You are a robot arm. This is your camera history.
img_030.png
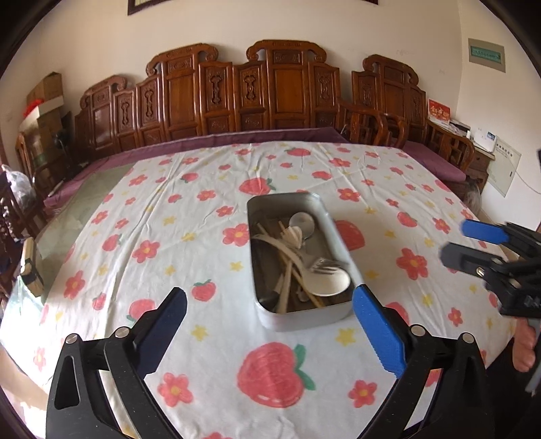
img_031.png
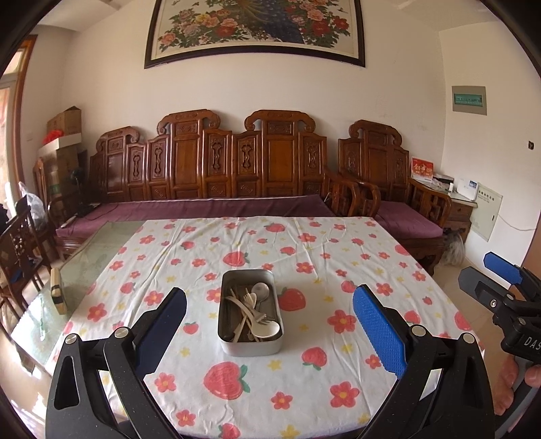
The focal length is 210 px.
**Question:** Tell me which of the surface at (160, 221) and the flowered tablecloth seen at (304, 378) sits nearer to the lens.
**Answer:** The flowered tablecloth seen at (304, 378).

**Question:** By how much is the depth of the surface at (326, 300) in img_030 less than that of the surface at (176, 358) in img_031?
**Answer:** 77 millimetres.

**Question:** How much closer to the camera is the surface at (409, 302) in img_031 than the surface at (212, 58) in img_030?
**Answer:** 512 millimetres.

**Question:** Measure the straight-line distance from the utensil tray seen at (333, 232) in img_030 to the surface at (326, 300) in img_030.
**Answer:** 97 millimetres.

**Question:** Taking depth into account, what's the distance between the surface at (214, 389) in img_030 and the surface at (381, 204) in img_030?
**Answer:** 459 millimetres.

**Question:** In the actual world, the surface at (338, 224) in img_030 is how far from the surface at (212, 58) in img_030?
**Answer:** 1338 millimetres.

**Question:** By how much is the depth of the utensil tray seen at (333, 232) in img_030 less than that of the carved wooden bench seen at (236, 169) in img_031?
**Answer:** 1166 millimetres.

